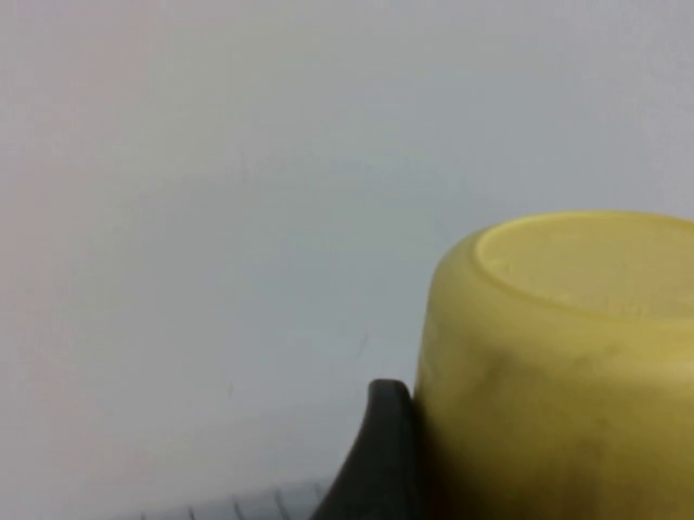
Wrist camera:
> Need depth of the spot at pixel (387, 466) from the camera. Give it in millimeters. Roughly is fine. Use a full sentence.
In camera coordinates, the spot at pixel (387, 466) has a depth of 88 mm.
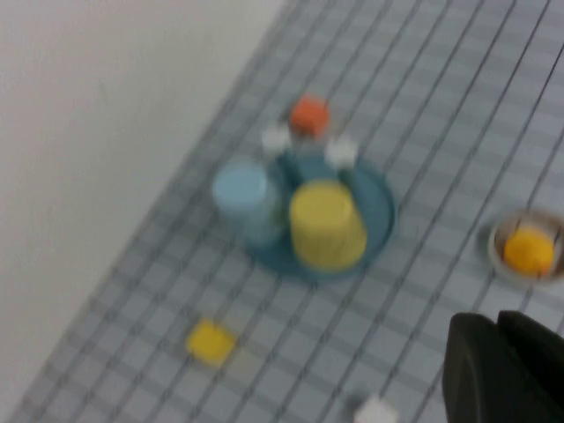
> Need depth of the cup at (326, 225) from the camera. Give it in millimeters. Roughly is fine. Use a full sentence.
In camera coordinates, the cup at (326, 225) has a depth of 642 mm.
